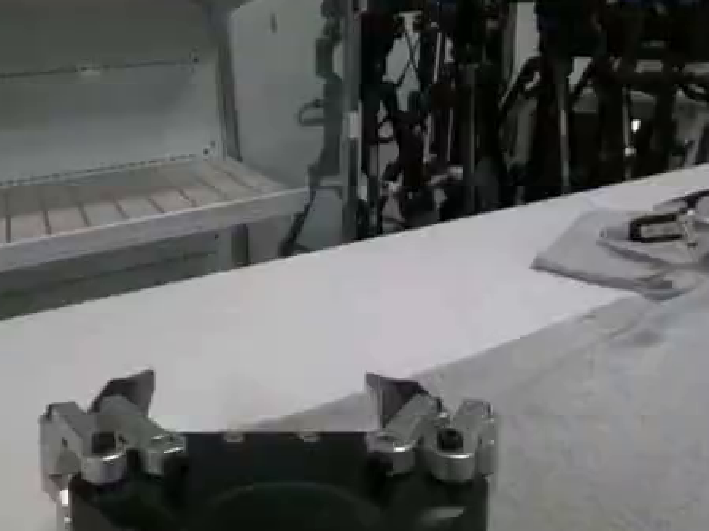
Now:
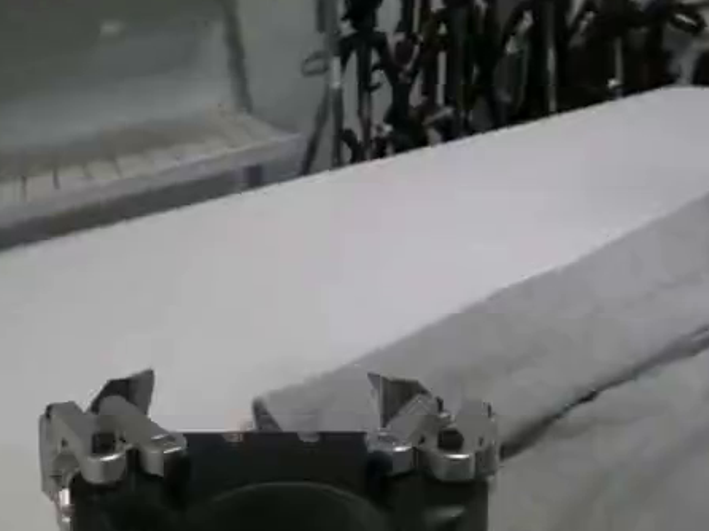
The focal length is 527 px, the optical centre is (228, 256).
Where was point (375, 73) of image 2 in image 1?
[385, 126]
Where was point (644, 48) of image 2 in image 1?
[654, 117]
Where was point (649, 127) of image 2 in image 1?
out of view
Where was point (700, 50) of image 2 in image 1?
[706, 120]
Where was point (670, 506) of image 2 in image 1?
out of view
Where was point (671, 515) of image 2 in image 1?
out of view
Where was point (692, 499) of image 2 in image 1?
out of view
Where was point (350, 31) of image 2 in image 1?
[356, 78]
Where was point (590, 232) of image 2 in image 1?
out of view
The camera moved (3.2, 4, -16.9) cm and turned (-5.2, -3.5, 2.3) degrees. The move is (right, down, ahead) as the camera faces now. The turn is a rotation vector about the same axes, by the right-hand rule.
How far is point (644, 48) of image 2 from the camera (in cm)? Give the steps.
Same point in image 1: (654, 117)
Lens distortion: small
Corrected for the turn = (654, 117) rotated by (5.2, 3.5, -2.3) degrees = (717, 36)
Disparity in x = 717 − 644 = 73 px
Pixels from centre = 717 − 228 = 489 px
Depth = (focal length × move right − pixels from centre × move ahead) / disparity = (527 × 3.2 − 489 × (-16.9)) / 73 = (1686.4 − (-8264.1)) / 73 = 9950.5 / 73 = 136.3 cm
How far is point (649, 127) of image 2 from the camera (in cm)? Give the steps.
Same point in image 1: out of view, so can't triangulate
Estimated depth ≈ 65.5 cm
